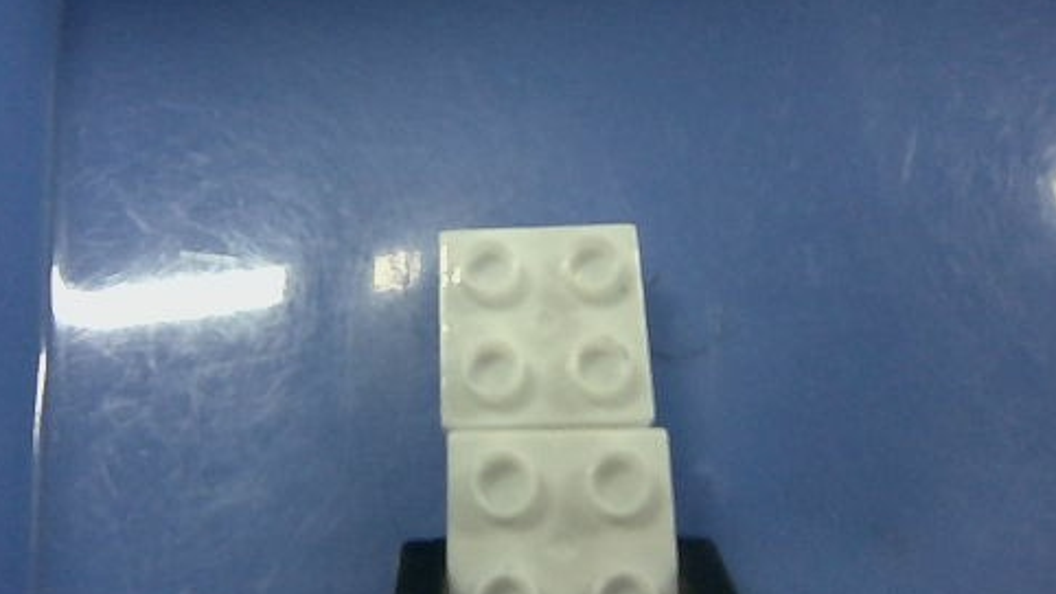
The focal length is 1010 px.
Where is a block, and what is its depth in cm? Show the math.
Location: (561, 538)
Edge pixels: (447, 550), (673, 547)
Apparent size = sqrt((673 - 447)^2 + (550 - 547)^2) = 226 px
Real size: about 3.2 cm
Depth = focal length * real size / apparent size = 1010 * 3.2 / 226 = 14.3 cm
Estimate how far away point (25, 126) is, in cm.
19.1
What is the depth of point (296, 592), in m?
0.16
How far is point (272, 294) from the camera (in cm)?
18.2
